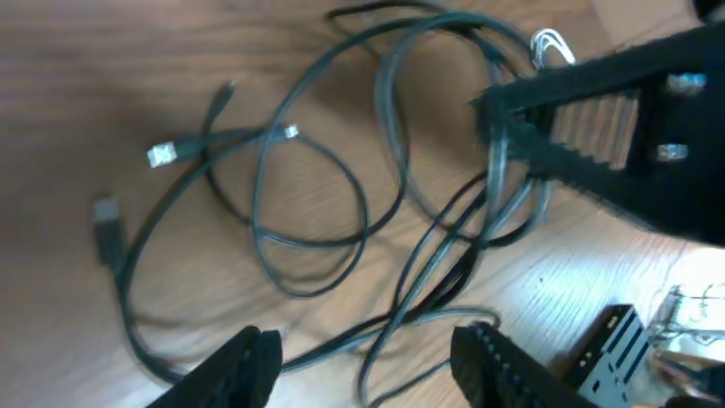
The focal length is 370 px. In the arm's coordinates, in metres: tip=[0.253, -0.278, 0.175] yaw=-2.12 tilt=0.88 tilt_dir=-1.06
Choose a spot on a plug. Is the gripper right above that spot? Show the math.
Plug: pixel (164, 153)
Spot straight below the gripper: (225, 321)
Offset right in the image ≈ -0.052 m
Offset up in the image ≈ 0.109 m
Image right, in the arm's axes = (cos(yaw), sin(yaw)) = (cos(-2.12), sin(-2.12)) = (-0.522, -0.853)
Image up, in the arm's axes = (-sin(yaw), cos(yaw)) = (0.853, -0.522)
Move = offset right × image right + offset up × image up = -0.052 × (-0.522, -0.853) + 0.109 × (0.853, -0.522) = (0.120, -0.013) m
New position = tip + move = (0.253, -0.278) + (0.120, -0.013) = (0.373, -0.291) m
Length of the move = √(0.120² + (-0.013)²) = 0.121 m
Lined up (within 0.02 m)? 0.121 ≥ 0.02, so no
